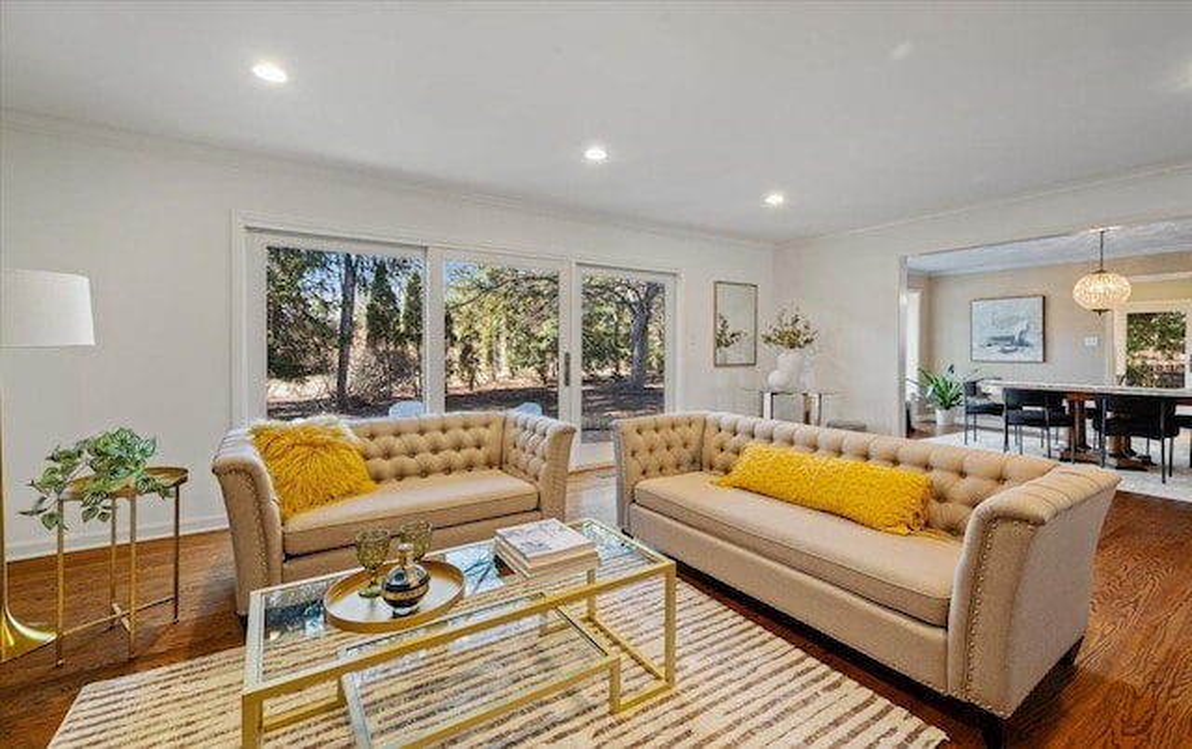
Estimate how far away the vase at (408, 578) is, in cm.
165.5
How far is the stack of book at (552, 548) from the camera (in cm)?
193.1
